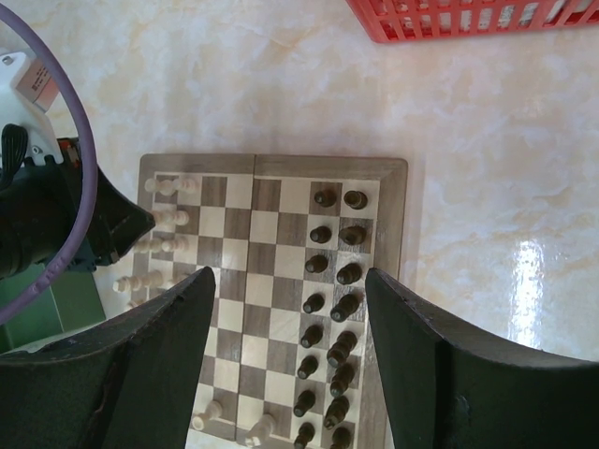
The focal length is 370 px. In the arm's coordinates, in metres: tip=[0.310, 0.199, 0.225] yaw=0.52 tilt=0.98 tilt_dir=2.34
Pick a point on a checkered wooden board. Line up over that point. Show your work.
Checkered wooden board: pixel (255, 212)
Where the gripper would land: (370, 262)
Offset right in the image ≈ -0.106 m
Offset up in the image ≈ 0.048 m
Image right, in the arm's axes = (cos(yaw), sin(yaw)) = (cos(0.52), sin(0.52)) = (0.868, 0.497)
Image up, in the arm's axes = (-sin(yaw), cos(yaw)) = (-0.497, 0.868)
Move = offset right × image right + offset up × image up = -0.106 × (0.868, 0.497) + 0.048 × (-0.497, 0.868) = (-0.116, -0.011) m
New position = tip + move = (0.310, 0.199) + (-0.116, -0.011) = (0.194, 0.188) m
Length of the move = √((-0.116)² + (-0.011)²) = 0.117 m
Lined up already (within 0.02 m)? 0.117 ≥ 0.02, so no
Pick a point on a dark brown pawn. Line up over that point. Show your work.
Dark brown pawn: pixel (338, 354)
Where the gripper would land: (370, 262)
Offset right in the image ≈ -0.016 m
Offset up in the image ≈ -0.070 m
Image right, in the arm's axes = (cos(yaw), sin(yaw)) = (cos(0.52), sin(0.52)) = (0.868, 0.497)
Image up, in the arm's axes = (-sin(yaw), cos(yaw)) = (-0.497, 0.868)
Move = offset right × image right + offset up × image up = -0.016 × (0.868, 0.497) + (-0.070) × (-0.497, 0.868) = (0.021, -0.069) m
New position = tip + move = (0.310, 0.199) + (0.021, -0.069) = (0.331, 0.130) m
Length of the move = √(0.021² + (-0.069)²) = 0.072 m
Lined up already (within 0.02 m)? 0.072 ≥ 0.02, so no
